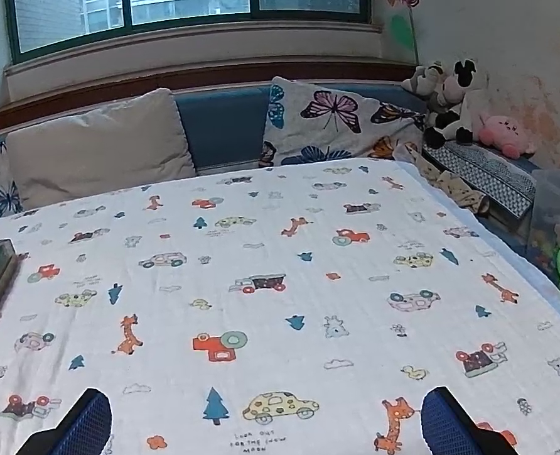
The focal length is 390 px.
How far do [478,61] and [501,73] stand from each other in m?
0.137

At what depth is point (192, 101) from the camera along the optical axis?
4.186ft

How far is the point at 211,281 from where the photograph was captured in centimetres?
38.3

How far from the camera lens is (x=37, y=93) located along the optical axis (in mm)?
1644

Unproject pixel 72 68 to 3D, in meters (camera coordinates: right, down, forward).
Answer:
(-1.033, -0.854, 1.659)

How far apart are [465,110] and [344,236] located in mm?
1127

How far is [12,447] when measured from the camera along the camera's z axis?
200mm

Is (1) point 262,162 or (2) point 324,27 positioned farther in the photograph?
(2) point 324,27

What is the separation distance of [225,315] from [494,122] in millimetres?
1280

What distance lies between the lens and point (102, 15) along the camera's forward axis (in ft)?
5.674

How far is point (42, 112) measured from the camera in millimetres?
1369

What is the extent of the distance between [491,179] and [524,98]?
1.213 ft

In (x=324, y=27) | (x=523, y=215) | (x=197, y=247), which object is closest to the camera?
(x=197, y=247)

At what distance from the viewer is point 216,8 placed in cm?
188.3

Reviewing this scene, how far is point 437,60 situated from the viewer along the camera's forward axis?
1.573m

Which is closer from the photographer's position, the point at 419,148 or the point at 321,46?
the point at 419,148

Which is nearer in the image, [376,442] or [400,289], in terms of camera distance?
[376,442]

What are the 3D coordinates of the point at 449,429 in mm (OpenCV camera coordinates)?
(46, 52, 86)

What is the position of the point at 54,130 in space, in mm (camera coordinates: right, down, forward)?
(-710, -335, 1063)

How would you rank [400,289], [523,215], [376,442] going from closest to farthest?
[376,442] < [400,289] < [523,215]

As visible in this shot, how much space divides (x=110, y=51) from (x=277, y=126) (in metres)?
1.085

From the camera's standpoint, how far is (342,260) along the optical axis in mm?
413

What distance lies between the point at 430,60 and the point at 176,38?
1.236 meters
